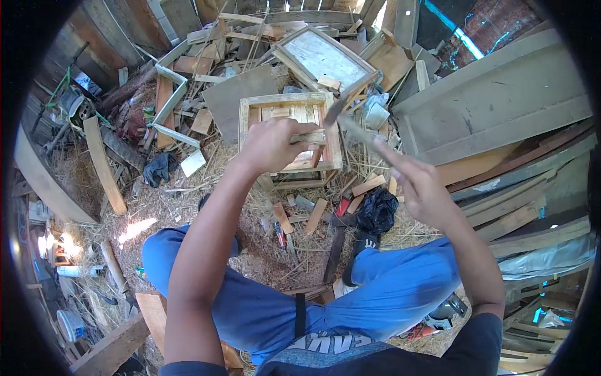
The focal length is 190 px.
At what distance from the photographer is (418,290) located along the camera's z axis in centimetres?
36.6

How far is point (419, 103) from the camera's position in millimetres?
717

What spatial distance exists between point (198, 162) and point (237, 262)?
1.568 ft

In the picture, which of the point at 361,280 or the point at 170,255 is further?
the point at 361,280

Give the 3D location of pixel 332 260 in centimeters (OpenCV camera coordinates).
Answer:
(10.1, 27.1, 74.3)

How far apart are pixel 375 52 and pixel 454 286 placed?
1024mm

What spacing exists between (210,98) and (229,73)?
1.059ft

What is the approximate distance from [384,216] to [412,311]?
447 mm

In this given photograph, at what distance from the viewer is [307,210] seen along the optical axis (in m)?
0.752

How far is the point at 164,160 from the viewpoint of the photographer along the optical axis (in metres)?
0.714

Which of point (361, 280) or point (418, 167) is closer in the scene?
point (418, 167)

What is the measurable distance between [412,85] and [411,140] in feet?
1.119

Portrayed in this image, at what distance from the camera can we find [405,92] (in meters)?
0.854

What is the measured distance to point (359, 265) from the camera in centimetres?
67.6

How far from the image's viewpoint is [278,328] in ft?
1.198

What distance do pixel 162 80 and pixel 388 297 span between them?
4.495 feet

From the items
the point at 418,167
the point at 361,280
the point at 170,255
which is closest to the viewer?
the point at 418,167

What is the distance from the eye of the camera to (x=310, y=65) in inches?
24.09

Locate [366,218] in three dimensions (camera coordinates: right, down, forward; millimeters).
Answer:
(212, 92, 674)

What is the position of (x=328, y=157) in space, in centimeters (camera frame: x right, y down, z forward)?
(5.8, -10.3, 54.6)

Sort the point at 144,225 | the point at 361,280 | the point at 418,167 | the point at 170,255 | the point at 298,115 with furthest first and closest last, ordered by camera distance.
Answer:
the point at 144,225 → the point at 361,280 → the point at 298,115 → the point at 170,255 → the point at 418,167

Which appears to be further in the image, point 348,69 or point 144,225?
point 144,225

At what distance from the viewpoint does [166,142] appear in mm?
734
